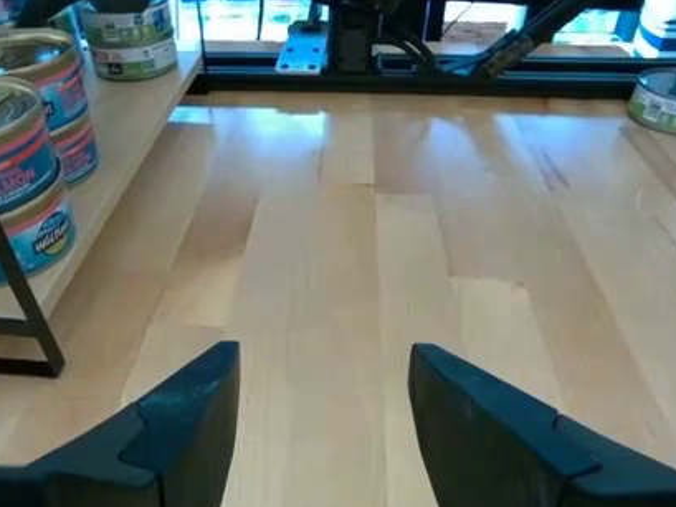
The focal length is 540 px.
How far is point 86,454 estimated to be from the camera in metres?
0.057

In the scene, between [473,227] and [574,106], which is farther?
[574,106]

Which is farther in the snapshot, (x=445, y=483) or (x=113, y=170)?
(x=113, y=170)

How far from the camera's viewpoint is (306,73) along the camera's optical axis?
58.3 centimetres

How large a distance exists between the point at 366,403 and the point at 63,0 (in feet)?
1.115

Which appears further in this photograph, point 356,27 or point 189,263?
point 356,27

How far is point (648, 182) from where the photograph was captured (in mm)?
466

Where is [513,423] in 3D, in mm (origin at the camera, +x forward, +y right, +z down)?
(73, 23, 23)

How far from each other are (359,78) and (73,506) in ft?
1.931

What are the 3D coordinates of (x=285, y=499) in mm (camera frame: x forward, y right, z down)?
(236, -24, 112)

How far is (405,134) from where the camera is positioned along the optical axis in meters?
0.520

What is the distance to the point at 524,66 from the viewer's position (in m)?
0.617

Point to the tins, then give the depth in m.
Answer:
(17, 162), 0.245 m

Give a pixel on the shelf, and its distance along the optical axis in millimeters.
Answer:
[133, 137], 405 millimeters

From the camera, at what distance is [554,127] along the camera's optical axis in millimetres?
540

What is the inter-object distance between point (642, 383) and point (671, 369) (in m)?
0.023

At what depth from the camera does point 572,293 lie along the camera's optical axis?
0.356 meters

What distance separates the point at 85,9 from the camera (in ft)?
1.504

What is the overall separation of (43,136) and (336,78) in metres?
0.376
